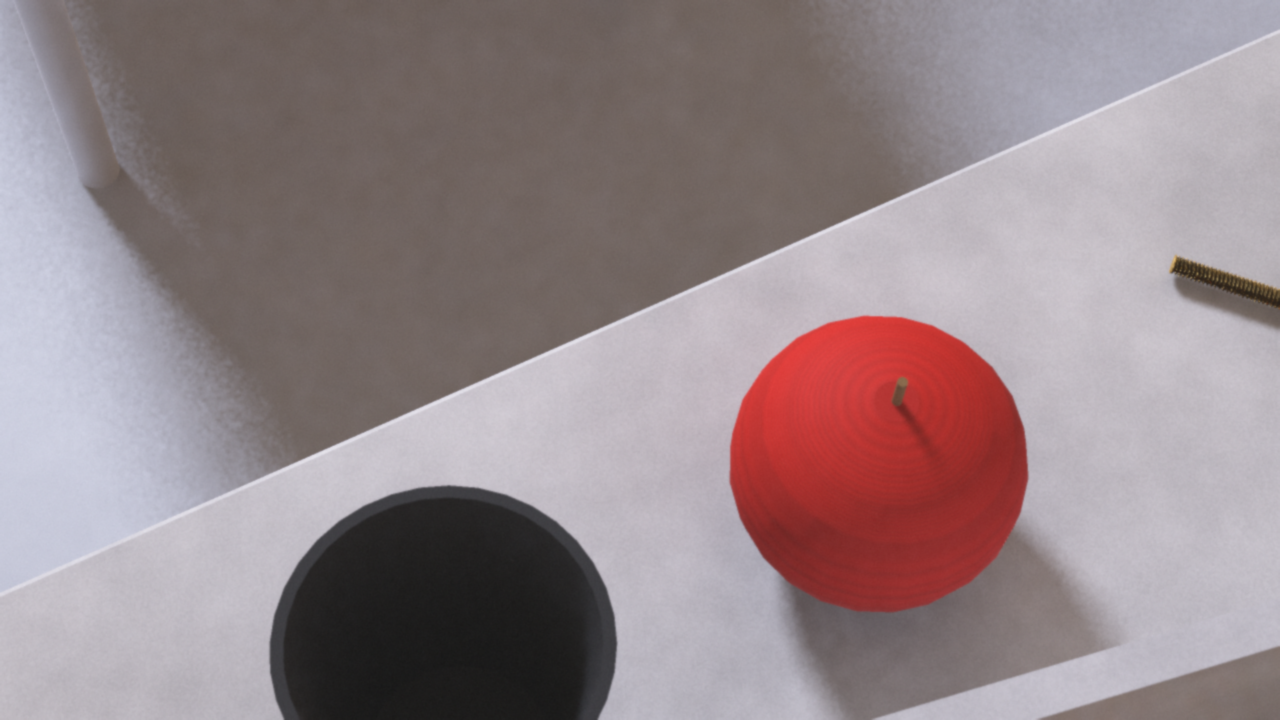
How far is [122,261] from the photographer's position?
1.405m

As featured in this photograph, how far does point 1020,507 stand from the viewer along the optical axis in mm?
528

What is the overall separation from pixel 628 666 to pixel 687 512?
0.046 metres

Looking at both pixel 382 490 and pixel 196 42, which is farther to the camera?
pixel 196 42

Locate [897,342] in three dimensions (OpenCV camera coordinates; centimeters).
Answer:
(6.3, -0.4, 52.1)

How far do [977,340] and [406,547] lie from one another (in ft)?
0.618

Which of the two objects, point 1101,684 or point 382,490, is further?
point 382,490

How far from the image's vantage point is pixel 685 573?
1.842 ft

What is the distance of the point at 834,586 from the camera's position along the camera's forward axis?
1.707 feet

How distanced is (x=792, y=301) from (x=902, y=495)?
110 mm

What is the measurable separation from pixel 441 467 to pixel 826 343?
0.380 feet

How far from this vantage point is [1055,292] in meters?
0.605

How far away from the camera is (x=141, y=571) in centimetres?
55.7

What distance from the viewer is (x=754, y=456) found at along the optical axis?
1.711ft

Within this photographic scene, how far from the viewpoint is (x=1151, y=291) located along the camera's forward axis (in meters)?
0.606

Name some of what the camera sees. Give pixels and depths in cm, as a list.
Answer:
- bolt [1226, 281]: 60.1 cm

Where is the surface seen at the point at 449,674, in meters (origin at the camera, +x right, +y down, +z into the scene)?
(-0.048, 0.080, 0.542)

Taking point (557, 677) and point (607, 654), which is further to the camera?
point (557, 677)
